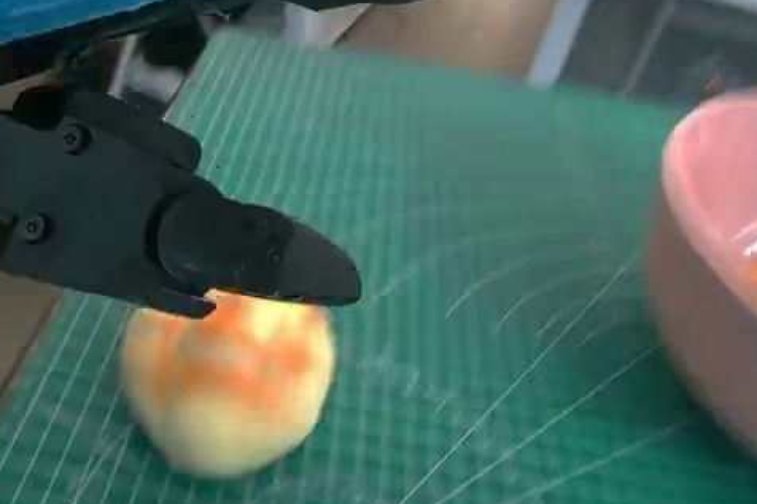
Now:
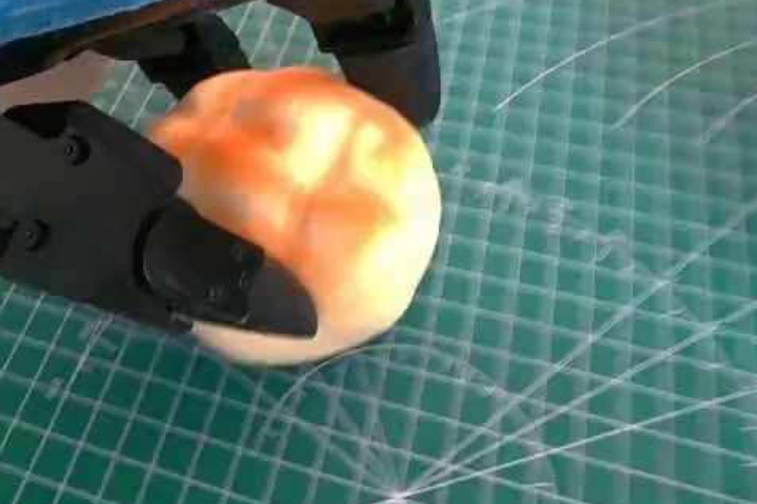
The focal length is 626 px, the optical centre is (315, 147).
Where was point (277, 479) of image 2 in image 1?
out of view
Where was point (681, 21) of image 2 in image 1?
[482, 243]
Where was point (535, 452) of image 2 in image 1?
out of view
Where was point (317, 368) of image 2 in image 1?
[254, 503]
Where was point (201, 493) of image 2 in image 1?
out of view
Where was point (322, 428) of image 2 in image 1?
out of view
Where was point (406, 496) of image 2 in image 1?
out of view
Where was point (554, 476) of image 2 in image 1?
out of view
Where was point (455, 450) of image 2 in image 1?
out of view
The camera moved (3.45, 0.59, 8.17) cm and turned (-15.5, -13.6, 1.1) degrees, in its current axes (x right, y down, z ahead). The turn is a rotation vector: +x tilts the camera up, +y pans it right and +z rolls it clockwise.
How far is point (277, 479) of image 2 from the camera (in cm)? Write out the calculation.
Same point in image 1: out of view, so can't triangulate
Depth by eye ~ 14.2 cm
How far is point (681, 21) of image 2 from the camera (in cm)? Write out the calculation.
Same point in image 1: (482, 243)
Lens distortion: small
With the camera's turn undone = (482, 243) rotated by (15.5, 13.6, -1.1) degrees = (655, 68)
Disparity in y = 68 - 21 = 47 px
Pixels from centre = 68 - 147 = -79 px
Depth = (focal length * move down - pixels from centre * move ahead) / disparity = (626 * 0.59 - (-79) * 8.17) / 47 = (369.34 - (-645.43)) / 47 = 1014.77 / 47 = 21.6 cm
